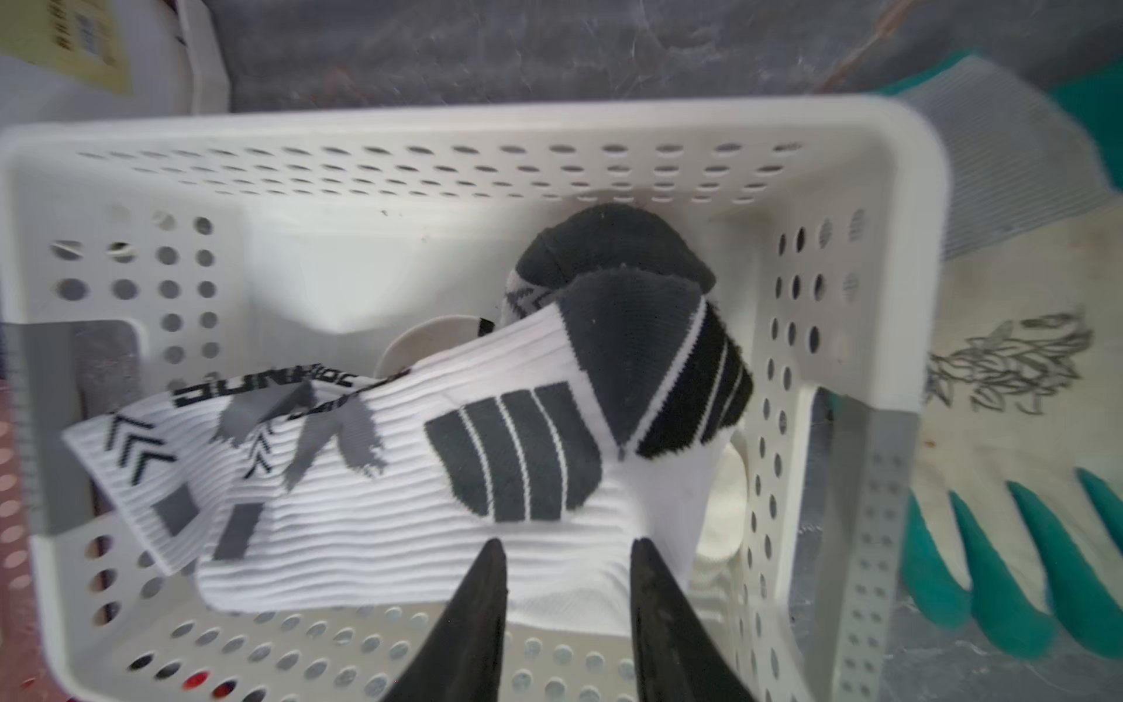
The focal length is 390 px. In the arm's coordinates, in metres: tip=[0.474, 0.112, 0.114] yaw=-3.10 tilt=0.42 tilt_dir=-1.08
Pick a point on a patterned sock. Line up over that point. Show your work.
Patterned sock: at (333, 486)
Spot straight below the gripper: (581, 515)
Gap right in the picture: about -0.090 m
Gap up in the picture: about -0.001 m
Picture right, in the arm's axes = (cos(yaw), sin(yaw)) = (cos(-3.10), sin(-3.10)) = (-0.999, -0.042)
Picture up, in the arm's axes = (-sin(yaw), cos(yaw)) = (0.042, -0.999)
Move = gap right * picture right + gap up * picture up = -0.090 * (-0.999, -0.042) + (-0.001) * (0.042, -0.999) = (0.090, 0.005) m
New position = tip + move = (0.474, 0.112) + (0.090, 0.005) = (0.564, 0.117) m
Distance to move = sqrt(0.090^2 + 0.005^2) = 0.090 m
Lined up before moving (within 0.02 m)? 0.090 >= 0.02, so no
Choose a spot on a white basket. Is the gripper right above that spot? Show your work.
White basket: at (313, 230)
Spot straight below the gripper: (581, 515)
Gap right in the picture: about -0.152 m
Gap up in the picture: about 0.095 m
Picture right, in the arm's axes = (cos(yaw), sin(yaw)) = (cos(-3.10), sin(-3.10)) = (-0.999, -0.042)
Picture up, in the arm's axes = (-sin(yaw), cos(yaw)) = (0.042, -0.999)
Move = gap right * picture right + gap up * picture up = -0.152 * (-0.999, -0.042) + 0.095 * (0.042, -0.999) = (0.156, -0.089) m
New position = tip + move = (0.474, 0.112) + (0.156, -0.089) = (0.630, 0.023) m
Distance to move = sqrt(0.156^2 + (-0.089)^2) = 0.180 m
Lined up (within 0.02 m)? 0.180 >= 0.02, so no
